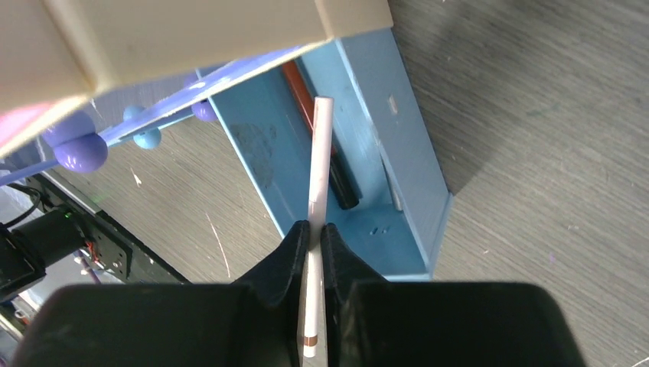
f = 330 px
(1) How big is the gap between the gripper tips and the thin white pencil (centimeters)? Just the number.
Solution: 5.6
